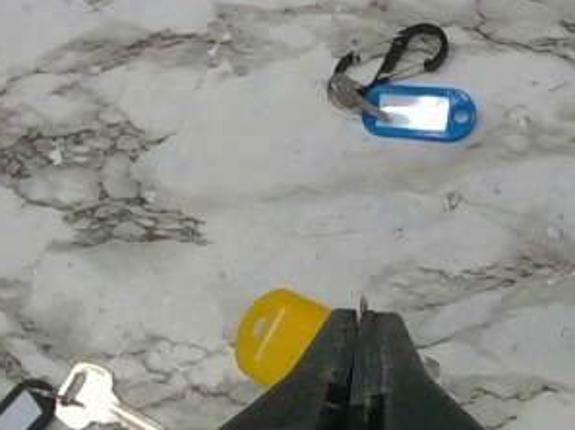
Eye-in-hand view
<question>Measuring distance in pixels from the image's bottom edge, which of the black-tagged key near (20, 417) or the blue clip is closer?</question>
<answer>The black-tagged key</answer>
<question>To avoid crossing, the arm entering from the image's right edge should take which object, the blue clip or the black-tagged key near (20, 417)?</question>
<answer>The blue clip</answer>
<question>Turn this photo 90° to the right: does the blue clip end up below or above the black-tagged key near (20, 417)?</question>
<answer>Below</answer>
